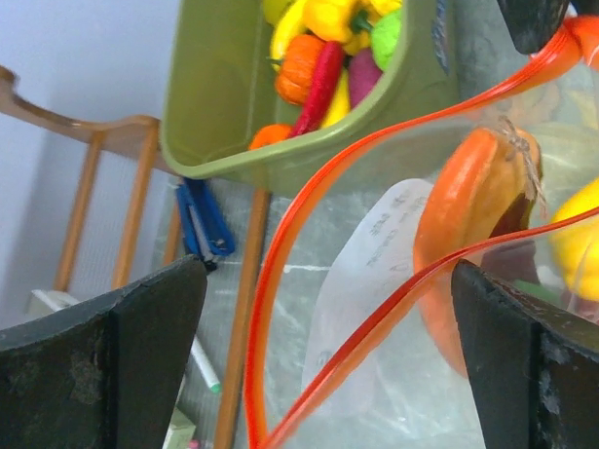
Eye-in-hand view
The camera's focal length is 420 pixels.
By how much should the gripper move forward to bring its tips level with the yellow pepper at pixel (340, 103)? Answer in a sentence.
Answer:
That'd be 291 millimeters.
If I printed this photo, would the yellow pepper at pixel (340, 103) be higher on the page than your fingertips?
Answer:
Yes.
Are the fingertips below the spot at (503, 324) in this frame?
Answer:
No.
